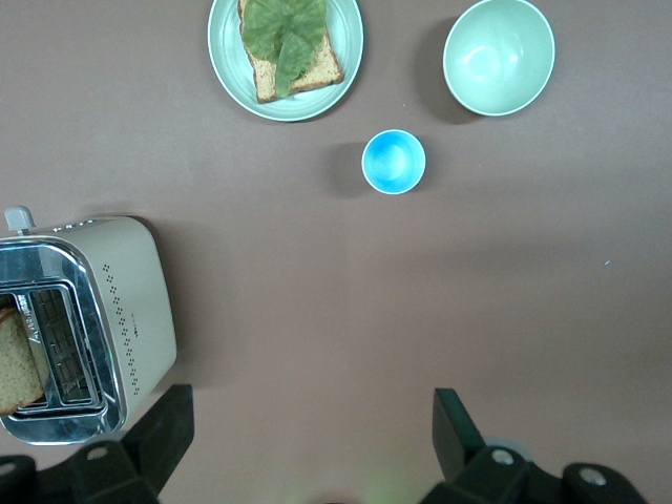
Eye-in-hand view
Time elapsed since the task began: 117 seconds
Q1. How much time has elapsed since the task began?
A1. 117 seconds have elapsed since the task began.

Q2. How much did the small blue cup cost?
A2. I can't tell the cup's price from the photo.

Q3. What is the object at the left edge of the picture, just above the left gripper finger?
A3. It is a toaster with a slice of bread in it.

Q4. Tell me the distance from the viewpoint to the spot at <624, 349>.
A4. 63.5 cm

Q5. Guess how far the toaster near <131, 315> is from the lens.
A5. 49.5 cm

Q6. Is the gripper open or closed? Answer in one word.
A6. Open

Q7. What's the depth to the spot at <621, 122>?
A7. 55.8 cm

